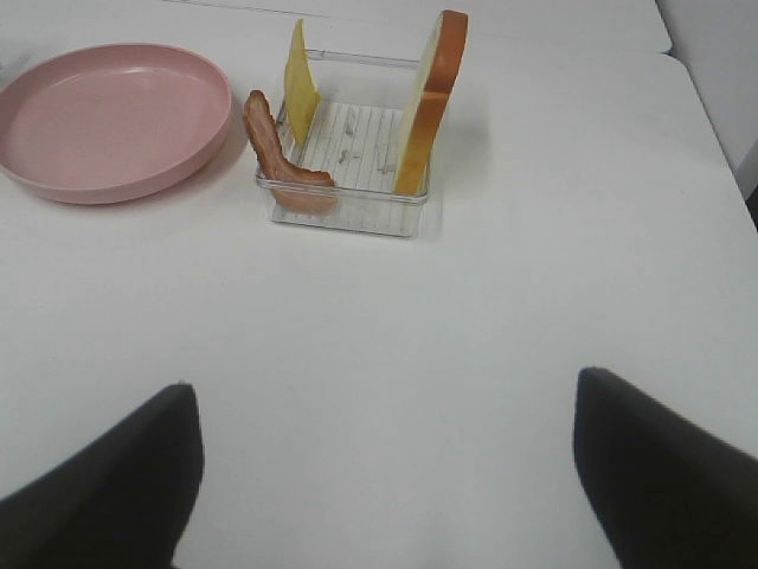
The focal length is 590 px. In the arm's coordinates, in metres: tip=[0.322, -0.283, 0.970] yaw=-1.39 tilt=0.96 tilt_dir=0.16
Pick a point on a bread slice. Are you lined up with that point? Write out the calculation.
Bread slice: pixel (429, 100)
Spot straight below the gripper: below the image
Error right in the image ~ 0.048 m
Error up in the image ~ 0.297 m
Image right, in the arm's axes = (cos(yaw), sin(yaw)) = (cos(-1.39), sin(-1.39)) = (0.180, -0.984)
Image up, in the arm's axes = (-sin(yaw), cos(yaw)) = (0.984, 0.180)
Move = error right * image right + error up * image up = 0.048 * (0.180, -0.984) + 0.297 * (0.984, 0.180) = (0.301, 0.006) m
New position = tip + move = (0.322, -0.283) + (0.301, 0.006) = (0.623, -0.277) m
Distance to move = sqrt(0.301**2 + 0.006**2) = 0.301 m
Lined up (within 0.02 m)? 0.301 >= 0.02, so no
